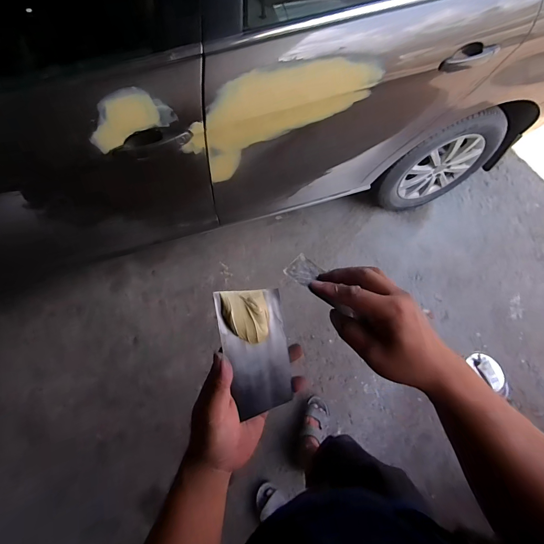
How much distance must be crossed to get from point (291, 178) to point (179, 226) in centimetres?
49.4

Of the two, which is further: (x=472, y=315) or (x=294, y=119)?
(x=472, y=315)

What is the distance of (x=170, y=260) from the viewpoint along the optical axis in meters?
1.55

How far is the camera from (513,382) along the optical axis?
4.814 ft

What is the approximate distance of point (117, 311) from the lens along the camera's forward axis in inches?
57.39

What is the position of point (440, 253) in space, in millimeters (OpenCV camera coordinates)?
(855, -100, 1682)

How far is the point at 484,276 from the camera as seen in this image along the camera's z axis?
1656 mm

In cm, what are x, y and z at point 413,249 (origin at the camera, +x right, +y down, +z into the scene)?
(72.8, -12.0, 170.1)

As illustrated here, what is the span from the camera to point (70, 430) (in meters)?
1.26

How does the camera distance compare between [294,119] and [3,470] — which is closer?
[294,119]

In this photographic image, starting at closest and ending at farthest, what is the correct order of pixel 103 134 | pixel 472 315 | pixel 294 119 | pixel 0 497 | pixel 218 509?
pixel 218 509
pixel 103 134
pixel 294 119
pixel 0 497
pixel 472 315

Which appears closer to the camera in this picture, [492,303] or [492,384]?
[492,384]

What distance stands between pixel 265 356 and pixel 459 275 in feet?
5.24

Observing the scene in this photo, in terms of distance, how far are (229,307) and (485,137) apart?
5.397ft

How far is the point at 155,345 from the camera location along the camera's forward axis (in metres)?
1.31

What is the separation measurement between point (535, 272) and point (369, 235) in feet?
2.77

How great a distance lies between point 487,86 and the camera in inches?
46.09

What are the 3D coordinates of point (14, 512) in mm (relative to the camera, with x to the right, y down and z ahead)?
(-919, 853, 1131)

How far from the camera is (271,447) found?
1225mm

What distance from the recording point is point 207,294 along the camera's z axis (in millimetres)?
1508

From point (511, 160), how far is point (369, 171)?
1433 millimetres

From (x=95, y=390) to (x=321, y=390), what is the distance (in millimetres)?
915

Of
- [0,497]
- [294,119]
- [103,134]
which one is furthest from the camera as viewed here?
[0,497]
